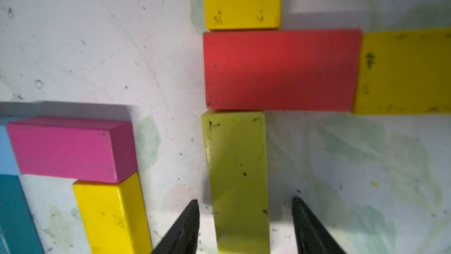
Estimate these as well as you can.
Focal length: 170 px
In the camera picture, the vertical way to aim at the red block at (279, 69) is up.
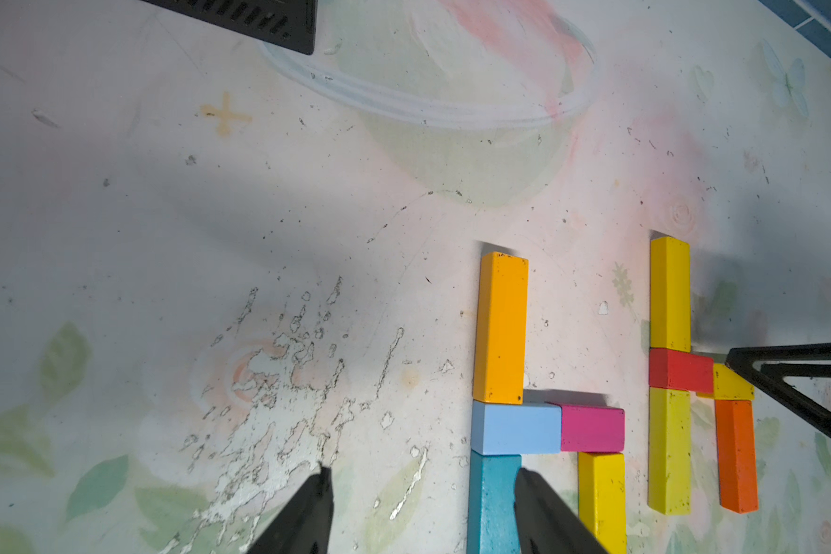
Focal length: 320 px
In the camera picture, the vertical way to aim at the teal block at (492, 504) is down.
